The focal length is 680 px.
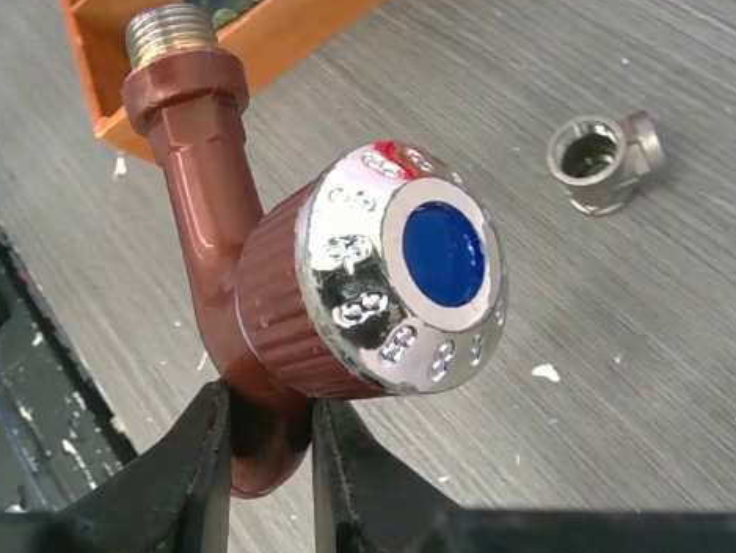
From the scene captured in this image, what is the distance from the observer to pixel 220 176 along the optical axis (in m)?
0.137

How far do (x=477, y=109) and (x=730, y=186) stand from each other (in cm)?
10.6

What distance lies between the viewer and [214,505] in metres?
0.078

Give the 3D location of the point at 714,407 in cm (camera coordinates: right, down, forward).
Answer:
(12.4, 4.8, 25.9)

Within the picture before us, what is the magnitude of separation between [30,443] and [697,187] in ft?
1.264

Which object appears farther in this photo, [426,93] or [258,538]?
[426,93]

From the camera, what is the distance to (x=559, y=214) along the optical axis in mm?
295

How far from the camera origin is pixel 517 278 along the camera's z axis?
0.975ft

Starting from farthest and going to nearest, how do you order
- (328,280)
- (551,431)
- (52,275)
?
(52,275), (551,431), (328,280)

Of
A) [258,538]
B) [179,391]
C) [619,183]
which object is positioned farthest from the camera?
[179,391]

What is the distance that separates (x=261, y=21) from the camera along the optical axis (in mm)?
328

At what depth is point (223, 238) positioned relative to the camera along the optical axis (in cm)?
13.4

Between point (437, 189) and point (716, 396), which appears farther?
point (716, 396)

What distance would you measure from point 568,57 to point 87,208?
0.952ft

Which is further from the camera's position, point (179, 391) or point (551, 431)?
point (179, 391)

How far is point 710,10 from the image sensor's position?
0.285 meters

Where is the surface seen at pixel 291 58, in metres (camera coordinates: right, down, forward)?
(-0.042, -0.114, 0.361)

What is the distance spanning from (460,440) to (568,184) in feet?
0.378

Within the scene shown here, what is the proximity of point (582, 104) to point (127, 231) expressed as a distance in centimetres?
25.7

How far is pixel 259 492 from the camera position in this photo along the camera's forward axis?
0.277ft

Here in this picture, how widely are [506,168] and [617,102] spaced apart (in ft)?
0.163

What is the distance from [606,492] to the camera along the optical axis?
0.876ft

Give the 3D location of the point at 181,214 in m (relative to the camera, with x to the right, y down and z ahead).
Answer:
(-0.039, -0.013, 0.137)
